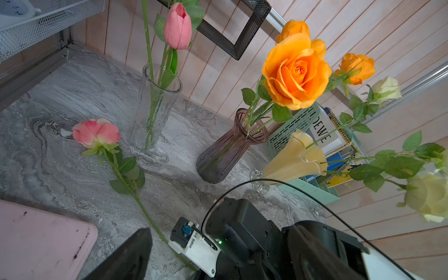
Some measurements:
**Question:** Pick whichever is farther from the gripper's fingertips, the pink tray near [47, 242] or the marble.
[A] the marble [B] the pink tray
**Answer:** A

**Question:** Which side should the gripper move toward to increase its distance from the pink bud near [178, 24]?
[A] left [B] right
**Answer:** B

**Question:** Thinking about the marble, would the pink bud need to go farther away from the camera or closer to the camera to end up in the same spot?
[A] farther [B] closer
**Answer:** A

**Question:** Should the marble go down or up in the frame in order to reach the pink bud?
[A] up [B] down
**Answer:** A

